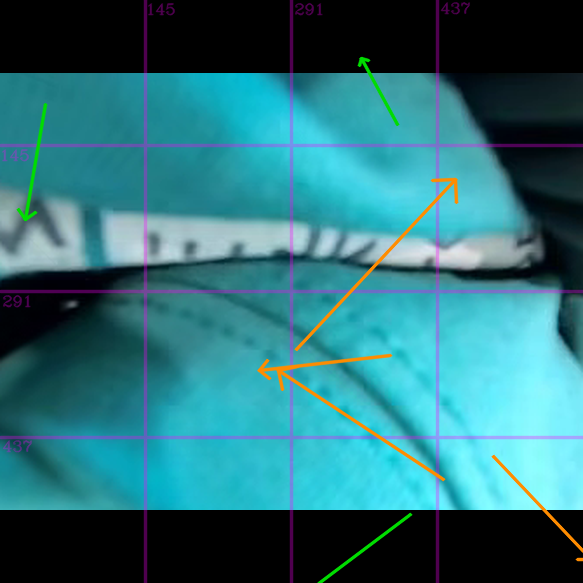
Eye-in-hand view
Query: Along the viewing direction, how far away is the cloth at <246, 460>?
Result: 59 mm
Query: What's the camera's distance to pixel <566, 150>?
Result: 66 mm
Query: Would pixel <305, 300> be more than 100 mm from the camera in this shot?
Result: no
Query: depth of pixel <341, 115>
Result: 60 mm
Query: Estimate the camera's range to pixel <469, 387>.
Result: 69 mm
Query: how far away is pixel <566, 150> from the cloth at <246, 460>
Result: 54 mm
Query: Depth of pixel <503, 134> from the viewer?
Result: 68 mm
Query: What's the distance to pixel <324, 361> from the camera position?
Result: 63 mm
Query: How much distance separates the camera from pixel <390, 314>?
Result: 67 mm
